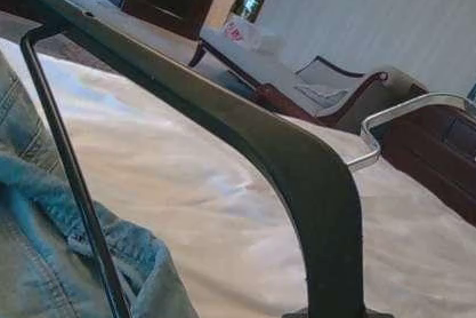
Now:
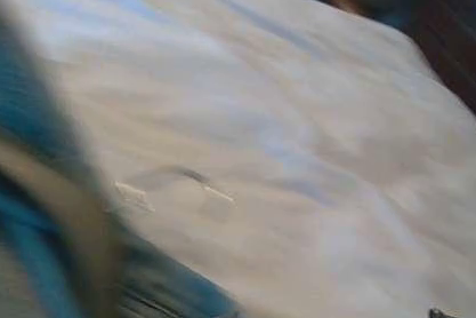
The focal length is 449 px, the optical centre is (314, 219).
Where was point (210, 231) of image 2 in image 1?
[162, 228]
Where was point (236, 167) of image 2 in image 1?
[190, 198]
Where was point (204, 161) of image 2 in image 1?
[163, 192]
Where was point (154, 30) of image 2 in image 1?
[131, 118]
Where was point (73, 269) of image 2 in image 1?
[49, 216]
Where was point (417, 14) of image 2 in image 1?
[391, 137]
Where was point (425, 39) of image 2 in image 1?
[402, 156]
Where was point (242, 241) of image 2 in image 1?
[188, 237]
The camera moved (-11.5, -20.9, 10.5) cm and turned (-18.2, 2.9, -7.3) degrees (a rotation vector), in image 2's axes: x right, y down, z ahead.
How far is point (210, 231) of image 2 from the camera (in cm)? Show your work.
Same point in image 1: (162, 228)
Lens distortion: small
With the camera's turn undone = (162, 228) rotated by (18.2, -2.9, 7.3) degrees = (137, 57)
Parallax in y = 57 - 231 = -174 px
Pixels from centre = 57 - 219 = -162 px
Depth = (focal length * move down - pixels from centre * move ahead) / parallax = (449 * (-20.9) - (-162) * 10.5) / (-174) = (-9384.1 - (-1701)) / (-174) = -7683.1 / (-174) = 44.2 cm
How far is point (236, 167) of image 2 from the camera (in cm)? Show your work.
Same point in image 1: (190, 198)
Lens distortion: small
With the camera's turn undone = (190, 198) rotated by (18.2, -2.9, 7.3) degrees = (168, 27)
Parallax in y = 27 - 167 = -140 px
Pixels from centre = 27 - 219 = -192 px
Depth = (focal length * move down - pixels from centre * move ahead) / parallax = (449 * (-20.9) - (-192) * 10.5) / (-140) = (-9384.1 - (-2016)) / (-140) = -7368.1 / (-140) = 52.6 cm
